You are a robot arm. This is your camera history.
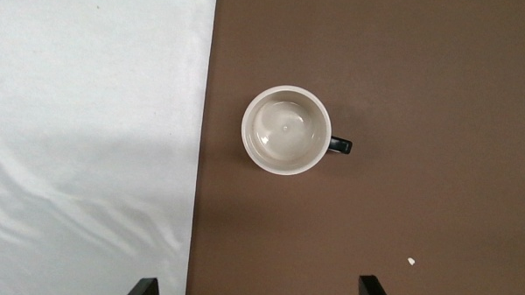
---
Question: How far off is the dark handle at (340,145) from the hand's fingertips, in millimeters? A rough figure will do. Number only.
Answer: 242

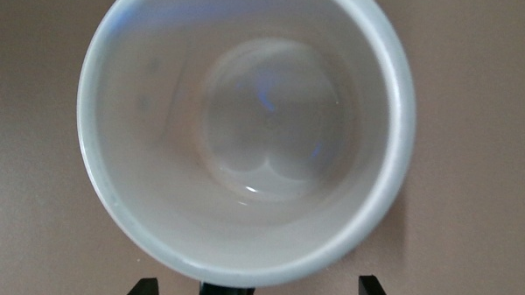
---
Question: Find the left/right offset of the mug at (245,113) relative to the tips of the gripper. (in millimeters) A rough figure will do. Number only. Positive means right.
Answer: -8

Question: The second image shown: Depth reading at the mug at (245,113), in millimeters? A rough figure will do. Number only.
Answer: 179

